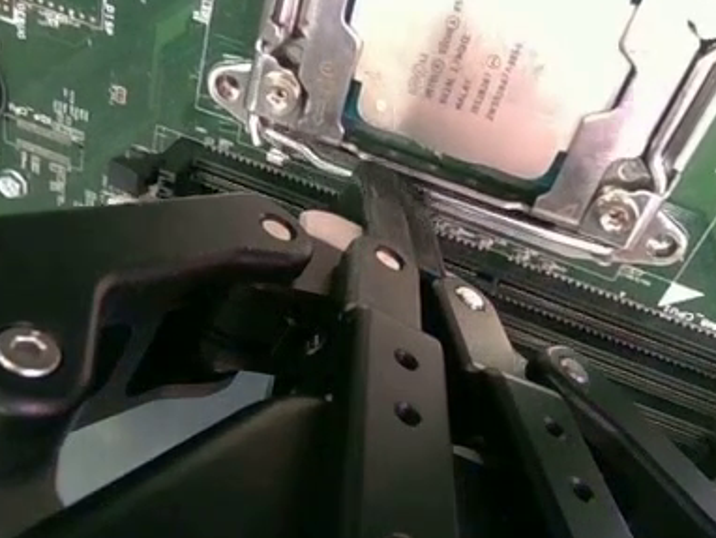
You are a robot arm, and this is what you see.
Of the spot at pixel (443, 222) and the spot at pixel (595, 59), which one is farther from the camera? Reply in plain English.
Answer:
The spot at pixel (443, 222), it's more distant.
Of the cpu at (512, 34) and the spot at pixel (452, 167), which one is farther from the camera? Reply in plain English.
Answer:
The spot at pixel (452, 167), it's more distant.
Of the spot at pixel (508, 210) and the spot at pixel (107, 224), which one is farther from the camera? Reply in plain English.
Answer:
The spot at pixel (508, 210), it's more distant.
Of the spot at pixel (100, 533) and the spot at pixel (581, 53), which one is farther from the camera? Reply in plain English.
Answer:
The spot at pixel (581, 53), it's more distant.
